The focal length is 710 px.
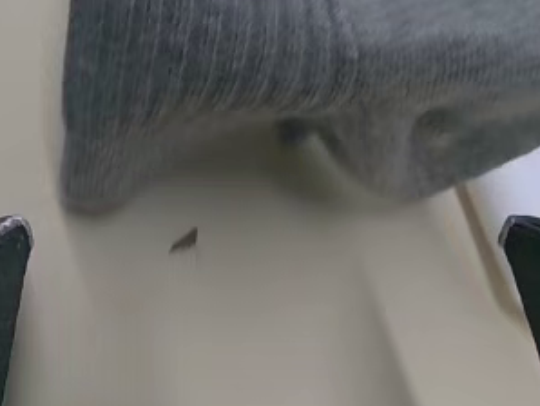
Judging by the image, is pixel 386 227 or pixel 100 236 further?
pixel 386 227

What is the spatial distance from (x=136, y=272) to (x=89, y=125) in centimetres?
3.1

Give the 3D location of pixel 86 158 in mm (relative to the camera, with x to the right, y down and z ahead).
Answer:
(-29, -7, 108)

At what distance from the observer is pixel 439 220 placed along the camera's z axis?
0.162 m

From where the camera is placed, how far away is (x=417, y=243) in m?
0.156

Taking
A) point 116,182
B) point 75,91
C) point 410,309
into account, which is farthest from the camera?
point 410,309

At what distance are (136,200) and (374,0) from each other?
53 mm

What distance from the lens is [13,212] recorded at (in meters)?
0.112

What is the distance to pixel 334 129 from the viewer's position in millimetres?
125

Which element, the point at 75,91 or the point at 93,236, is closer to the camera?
the point at 75,91

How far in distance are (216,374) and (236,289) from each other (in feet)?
0.052

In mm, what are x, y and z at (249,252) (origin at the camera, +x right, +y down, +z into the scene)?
(-4, 9, 133)

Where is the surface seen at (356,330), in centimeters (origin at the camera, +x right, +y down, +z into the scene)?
(1.6, 2.4, 13.8)

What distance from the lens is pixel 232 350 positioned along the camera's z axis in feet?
0.404

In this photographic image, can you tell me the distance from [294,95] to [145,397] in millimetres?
53

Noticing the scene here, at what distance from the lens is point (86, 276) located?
11.4cm

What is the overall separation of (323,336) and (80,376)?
47 mm

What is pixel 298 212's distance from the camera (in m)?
0.142

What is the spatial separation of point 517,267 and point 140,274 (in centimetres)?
6.0

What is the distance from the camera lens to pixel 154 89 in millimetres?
93

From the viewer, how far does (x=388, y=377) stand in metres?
0.138

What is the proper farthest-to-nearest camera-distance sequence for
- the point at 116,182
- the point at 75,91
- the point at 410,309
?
the point at 410,309
the point at 116,182
the point at 75,91

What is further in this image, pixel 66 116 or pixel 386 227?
pixel 386 227
